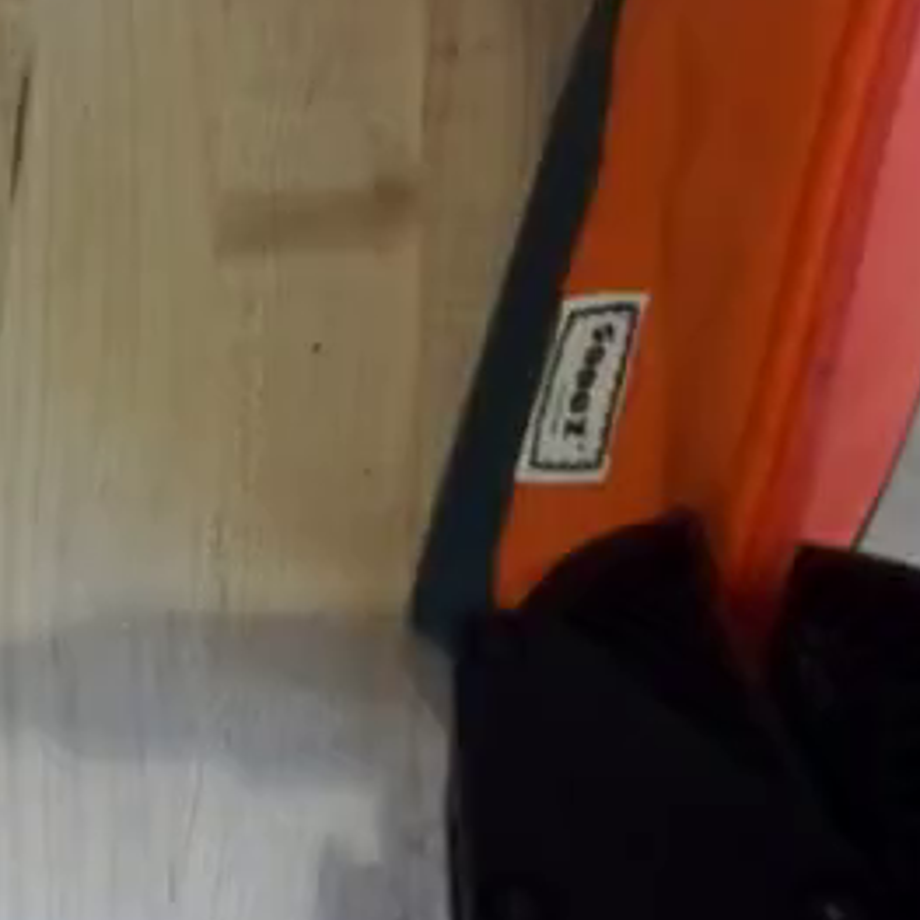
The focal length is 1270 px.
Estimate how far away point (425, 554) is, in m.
0.270
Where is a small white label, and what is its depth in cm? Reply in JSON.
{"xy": [589, 362], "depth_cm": 22.5}
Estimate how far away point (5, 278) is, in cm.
28.2
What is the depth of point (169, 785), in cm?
26.1
